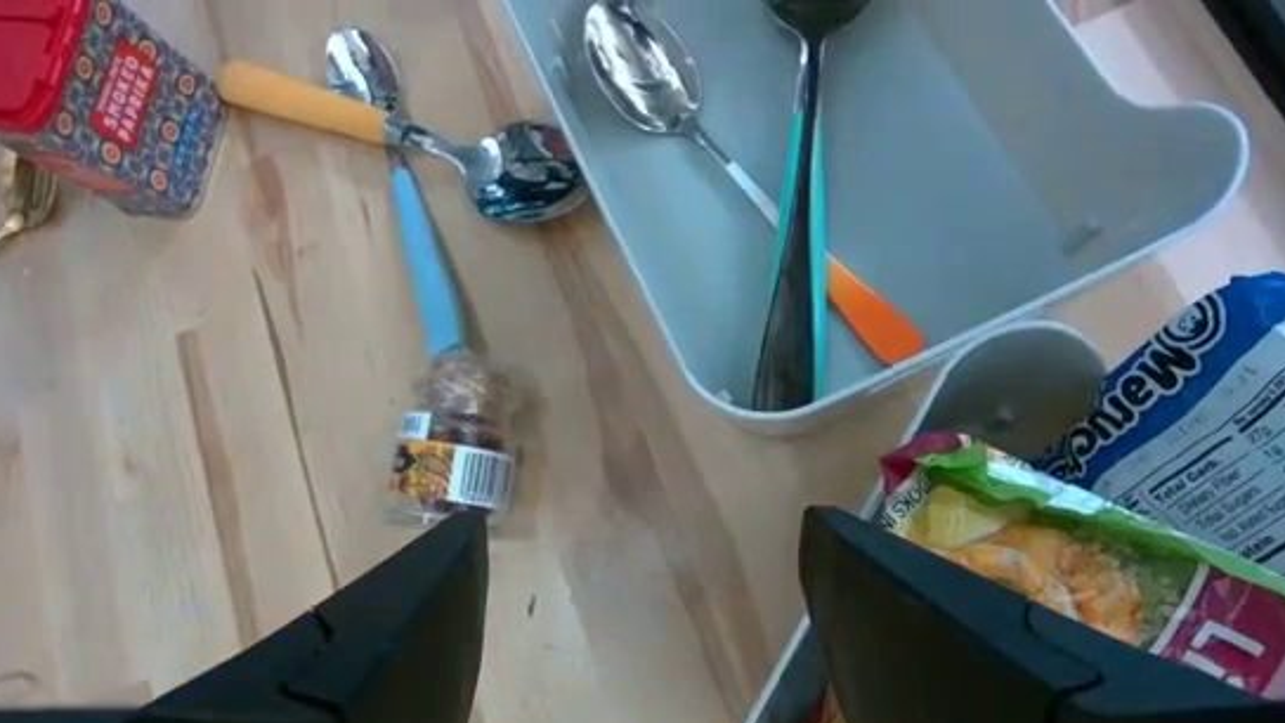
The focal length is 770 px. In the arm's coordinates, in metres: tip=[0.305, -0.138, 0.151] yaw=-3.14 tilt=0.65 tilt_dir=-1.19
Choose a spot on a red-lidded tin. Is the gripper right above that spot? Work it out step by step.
Red-lidded tin: at (74, 83)
Going straight down, the gripper lands at: (747, 583)
Offset right in the image ≈ -0.226 m
Offset up in the image ≈ 0.174 m
Image right, in the arm's axes = (cos(yaw), sin(yaw)) = (cos(-3.14), sin(-3.14)) = (-1.000, -0.002)
Image up, in the arm's axes = (-sin(yaw), cos(yaw)) = (0.002, -1.000)
Move = offset right * image right + offset up * image up = -0.226 * (-1.000, -0.002) + 0.174 * (0.002, -1.000) = (0.226, -0.174) m
New position = tip + move = (0.305, -0.138) + (0.226, -0.174) = (0.531, -0.312) m
Distance to move = sqrt(0.226^2 + (-0.174)^2) = 0.285 m
Lined up (within 0.02 m)? 0.285 >= 0.02, so no
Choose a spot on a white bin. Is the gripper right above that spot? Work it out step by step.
White bin: at (1012, 180)
Going straight down, the gripper lands at: (747, 583)
Offset right in the image ≈ 0.093 m
Offset up in the image ≈ 0.130 m
Image right, in the arm's axes = (cos(yaw), sin(yaw)) = (cos(-3.14), sin(-3.14)) = (-1.000, -0.002)
Image up, in the arm's axes = (-sin(yaw), cos(yaw)) = (0.002, -1.000)
Move = offset right * image right + offset up * image up = 0.093 * (-1.000, -0.002) + 0.130 * (0.002, -1.000) = (-0.093, -0.130) m
New position = tip + move = (0.305, -0.138) + (-0.093, -0.130) = (0.212, -0.268) m
Distance to move = sqrt((-0.093)^2 + (-0.130)^2) = 0.160 m
Lined up (within 0.02 m)? 0.160 >= 0.02, so no
